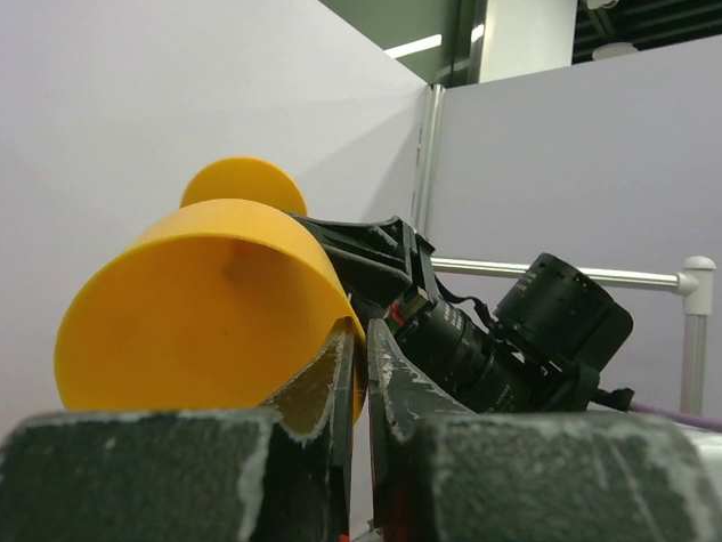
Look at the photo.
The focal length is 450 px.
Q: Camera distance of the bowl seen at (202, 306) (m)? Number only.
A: 0.161
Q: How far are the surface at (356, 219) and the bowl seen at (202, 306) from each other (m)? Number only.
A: 0.658
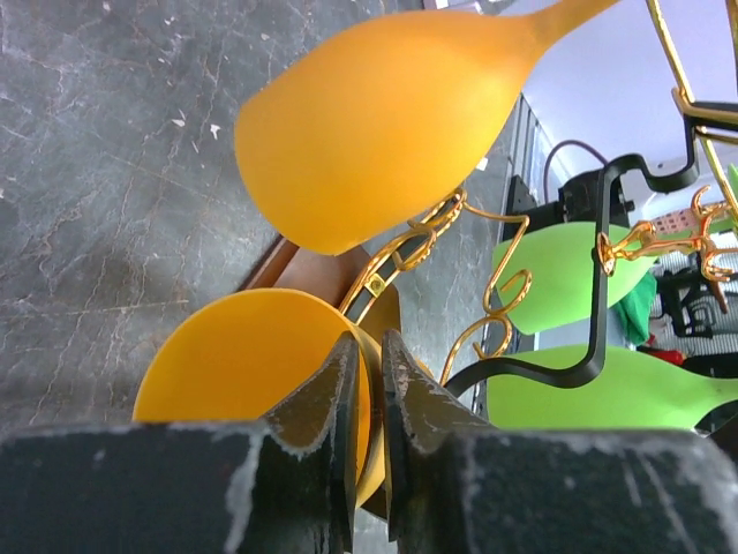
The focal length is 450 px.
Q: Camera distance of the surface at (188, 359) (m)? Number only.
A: 0.156
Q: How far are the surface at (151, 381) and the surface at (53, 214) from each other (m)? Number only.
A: 0.134
